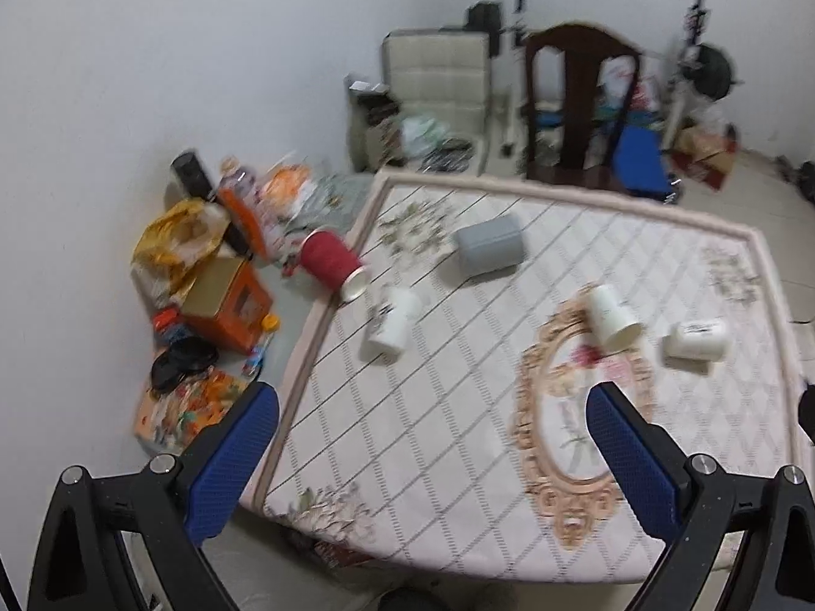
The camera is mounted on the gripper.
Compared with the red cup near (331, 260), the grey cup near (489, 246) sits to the right in the photo.
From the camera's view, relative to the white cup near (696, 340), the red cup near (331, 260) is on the left.
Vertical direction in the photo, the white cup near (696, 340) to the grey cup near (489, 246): up.
